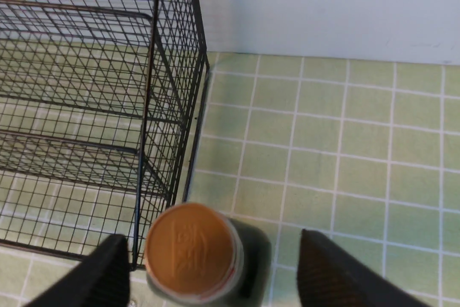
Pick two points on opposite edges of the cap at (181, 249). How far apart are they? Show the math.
Real size ≈ 3.3 cm
Endpoints: (145, 249), (234, 249)
Size in the image = 234 - 145 = 89 px
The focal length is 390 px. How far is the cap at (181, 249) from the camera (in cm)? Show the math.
Depth = focal length × real size / size in the image = 390 × 3.3 / 89 = 14.5 cm
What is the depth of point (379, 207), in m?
0.381
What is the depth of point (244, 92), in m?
0.441
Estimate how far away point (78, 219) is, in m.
0.415
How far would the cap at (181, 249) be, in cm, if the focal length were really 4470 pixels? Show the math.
Depth = focal length × real size / size in the image = 4470 × 3.3 / 89 = 165.7 cm
